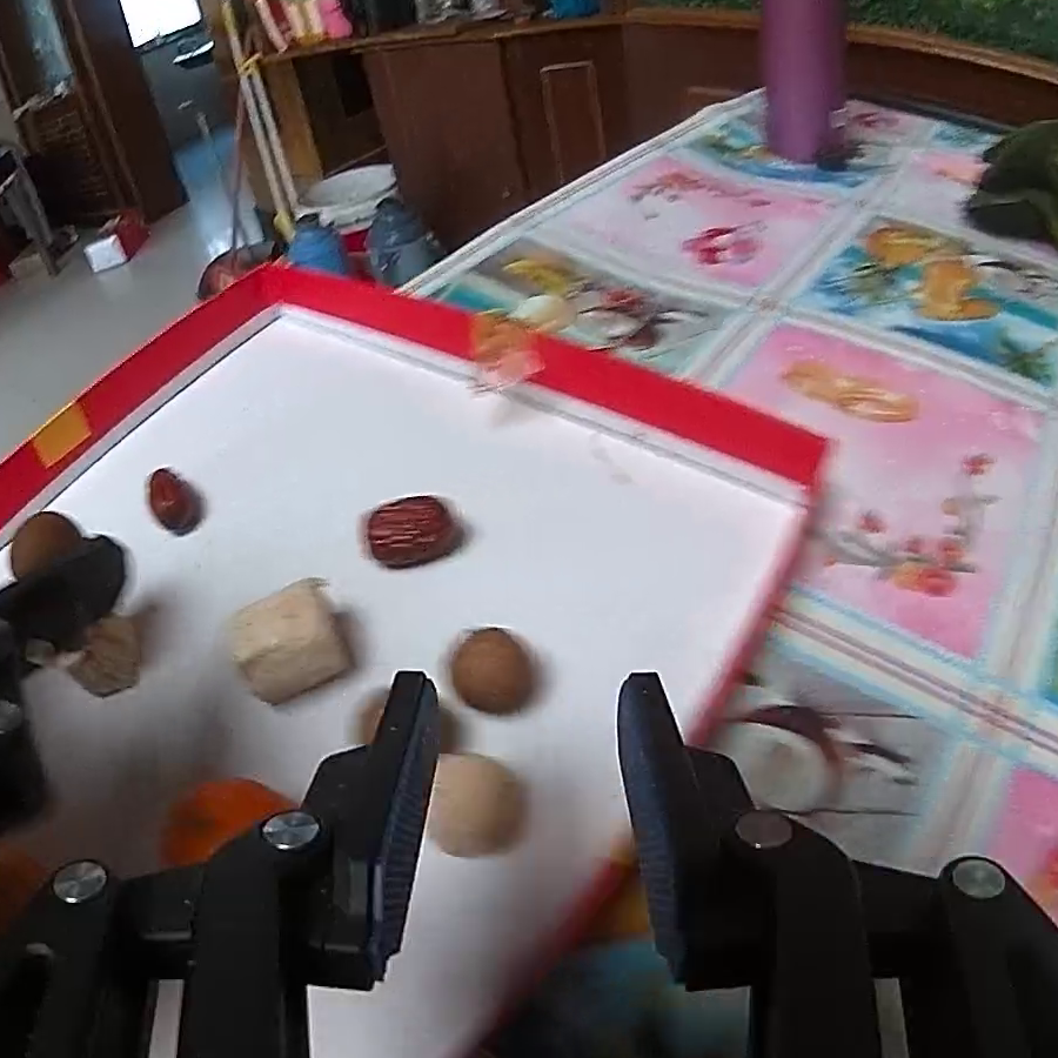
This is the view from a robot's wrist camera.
Which one is more distant from the lens: the flowered tablecloth near (945, 440) or the beige ball near (470, 803)? Tell me briefly. I think the flowered tablecloth.
How broad is the brown fruit near (493, 669)? Answer in mm. No need to be exact. Tell me briefly. Somewhere near 23 mm.
How far does the brown fruit near (493, 669) lie from the point of view of this shot? Answer in mm. No need to be exact. Tell me briefly. Approximately 166 mm.
